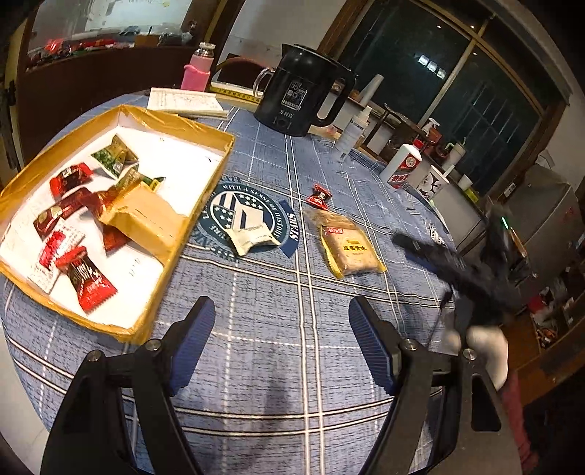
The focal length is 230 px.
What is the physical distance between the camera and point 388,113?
126.6 cm

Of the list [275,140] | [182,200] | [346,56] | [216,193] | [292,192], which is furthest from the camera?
[346,56]

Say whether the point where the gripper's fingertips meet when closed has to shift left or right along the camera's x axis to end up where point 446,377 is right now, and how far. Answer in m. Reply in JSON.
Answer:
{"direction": "right", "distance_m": 0.058}

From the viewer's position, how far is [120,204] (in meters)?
0.162

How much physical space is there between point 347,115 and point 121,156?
1651 millimetres

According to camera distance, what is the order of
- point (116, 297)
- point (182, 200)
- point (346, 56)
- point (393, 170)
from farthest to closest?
point (346, 56) → point (393, 170) → point (182, 200) → point (116, 297)

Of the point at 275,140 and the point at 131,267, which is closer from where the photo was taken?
the point at 131,267

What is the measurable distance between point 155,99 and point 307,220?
461mm

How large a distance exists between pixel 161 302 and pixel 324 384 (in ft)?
0.538

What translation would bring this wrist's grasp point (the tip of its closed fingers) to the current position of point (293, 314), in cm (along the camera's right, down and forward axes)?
(1.2, 4.0, 8.6)

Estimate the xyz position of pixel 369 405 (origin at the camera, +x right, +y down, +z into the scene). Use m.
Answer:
(0.092, 0.173, 0.175)

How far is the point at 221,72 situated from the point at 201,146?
173.3cm

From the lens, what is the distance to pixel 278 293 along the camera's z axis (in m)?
0.226

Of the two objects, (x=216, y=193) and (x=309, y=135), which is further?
(x=309, y=135)

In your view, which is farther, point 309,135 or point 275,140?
point 309,135

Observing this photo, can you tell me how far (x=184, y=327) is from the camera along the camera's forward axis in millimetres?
84

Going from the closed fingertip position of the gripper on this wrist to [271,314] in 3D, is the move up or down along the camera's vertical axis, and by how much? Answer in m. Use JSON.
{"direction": "down", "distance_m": 0.036}

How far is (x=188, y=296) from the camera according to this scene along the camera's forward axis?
182 mm

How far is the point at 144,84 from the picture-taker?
0.937m

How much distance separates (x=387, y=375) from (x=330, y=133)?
0.772 metres

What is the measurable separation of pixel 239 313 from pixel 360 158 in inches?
23.43

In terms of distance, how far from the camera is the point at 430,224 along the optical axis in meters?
0.603

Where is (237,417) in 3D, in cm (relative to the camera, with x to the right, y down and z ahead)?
(-3.4, 13.7, 13.1)

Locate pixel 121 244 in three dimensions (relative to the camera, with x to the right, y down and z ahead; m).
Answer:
(-0.149, 0.004, 0.171)

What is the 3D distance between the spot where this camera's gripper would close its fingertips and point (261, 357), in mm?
81

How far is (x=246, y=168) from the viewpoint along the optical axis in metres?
0.350

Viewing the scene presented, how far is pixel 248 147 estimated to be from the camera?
0.402m
